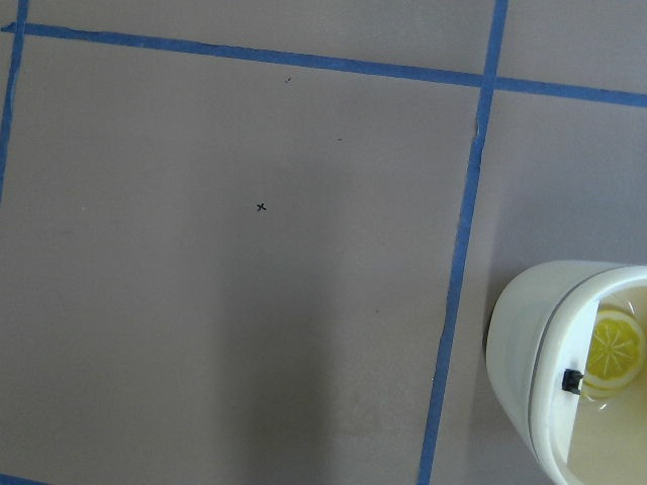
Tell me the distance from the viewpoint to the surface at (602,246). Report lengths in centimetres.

Approximately 36.8 centimeters

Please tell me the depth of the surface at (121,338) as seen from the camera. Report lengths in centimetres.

Approximately 40.4 centimeters

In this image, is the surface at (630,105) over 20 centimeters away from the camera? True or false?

True

